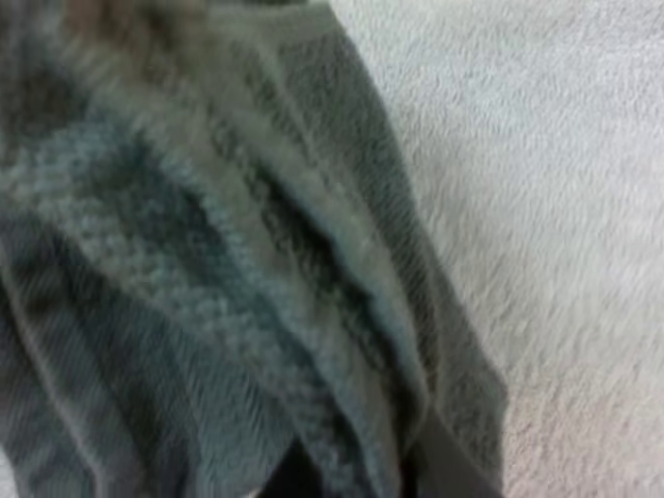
**What depth does the camera see pixel (426, 132) at, in inches? A rough figure will do. Use a full sentence.**
As far as I can tell, pixel (426, 132) is 10 in from the camera.

**What depth does the camera see pixel (644, 469) at, in inches? A rough figure will do. Use a full sentence.**
As far as I can tell, pixel (644, 469) is 11 in from the camera.

**What depth does the camera see pixel (480, 150) at, in inches? A rough figure will do. Use a full sentence.**
As far as I can tell, pixel (480, 150) is 10 in from the camera.

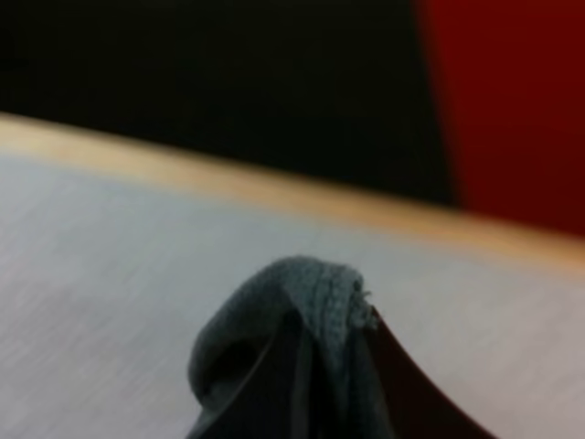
**What depth does the camera see pixel (496, 367) at, in inches? A rough figure will do. Use a full sentence.**
As far as I can tell, pixel (496, 367) is 15 in from the camera.

**What depth does the camera see pixel (195, 312) at, in inches? A rough figure will do. Use a full sentence.**
As far as I can tell, pixel (195, 312) is 17 in from the camera.

**What depth does the camera see pixel (137, 414) at, in inches? A rough figure will do. Use a full sentence.**
As far as I can tell, pixel (137, 414) is 15 in from the camera.

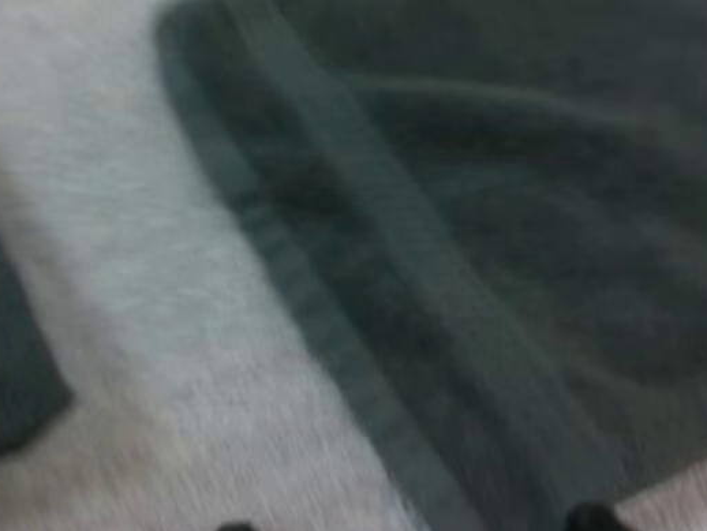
**What depth does the camera see pixel (317, 291) at, in inches? A rough figure will do. Use a full sentence.**
As far as I can tell, pixel (317, 291) is 13 in from the camera.

**What depth does the camera see pixel (384, 8) at, in inches? A rough figure will do. Use a full sentence.**
As far as I can tell, pixel (384, 8) is 14 in from the camera.

**What depth does the camera see pixel (466, 217) at, in inches? A rough figure will do. Use a full sentence.**
As far as I can tell, pixel (466, 217) is 13 in from the camera.

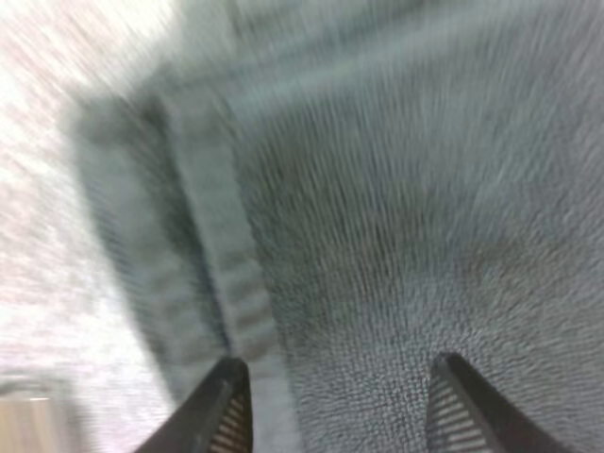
**What depth does the camera see pixel (8, 399) at, in inches? A rough figure will do. Use a full sentence.**
As far as I can tell, pixel (8, 399) is 8 in from the camera.

**What depth does the camera see pixel (156, 362) at, in inches? A rough figure will do. Use a full sentence.**
As far as I can tell, pixel (156, 362) is 8 in from the camera.

**What depth does the camera see pixel (99, 200) at, in inches? A rough figure will do. Use a full sentence.**
As far as I can tell, pixel (99, 200) is 8 in from the camera.

